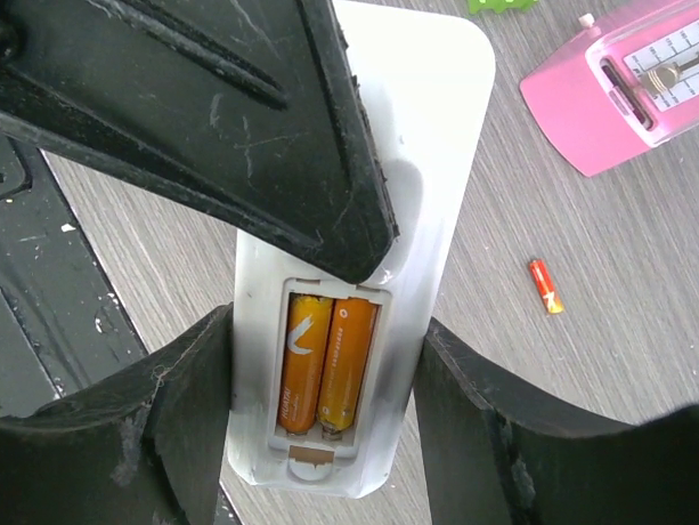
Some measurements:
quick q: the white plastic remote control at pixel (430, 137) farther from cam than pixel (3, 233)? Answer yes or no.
No.

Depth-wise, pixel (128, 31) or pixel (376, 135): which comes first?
Pixel (128, 31).

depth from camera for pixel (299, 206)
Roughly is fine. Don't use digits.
Nine centimetres.

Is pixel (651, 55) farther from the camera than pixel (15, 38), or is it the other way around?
Pixel (651, 55).

